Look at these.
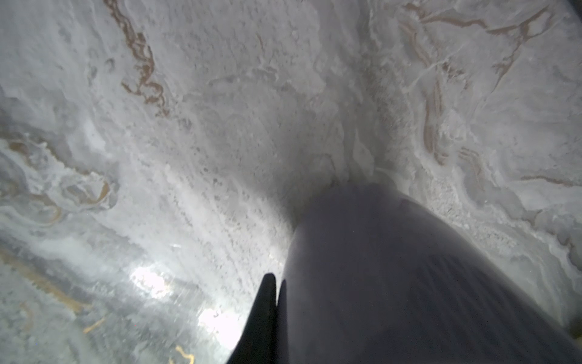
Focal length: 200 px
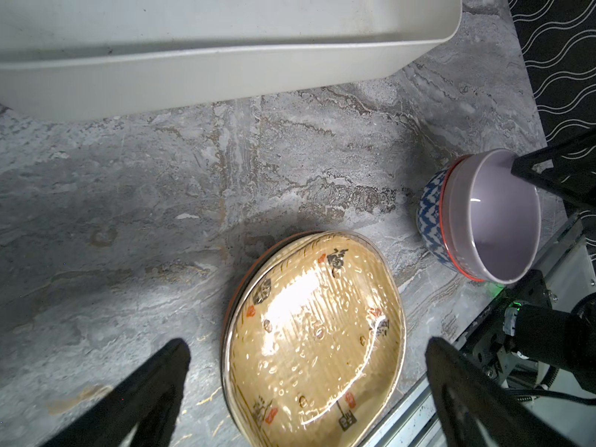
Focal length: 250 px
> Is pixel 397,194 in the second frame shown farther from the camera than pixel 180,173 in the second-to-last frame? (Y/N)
Y
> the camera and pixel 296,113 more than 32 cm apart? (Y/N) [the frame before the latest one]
N
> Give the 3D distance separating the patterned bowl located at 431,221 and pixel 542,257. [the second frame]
32.4 cm
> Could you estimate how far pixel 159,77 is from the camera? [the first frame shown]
11.7 cm
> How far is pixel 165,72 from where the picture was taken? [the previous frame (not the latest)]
11.7 cm
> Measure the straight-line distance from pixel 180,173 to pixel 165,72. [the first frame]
5.5 cm
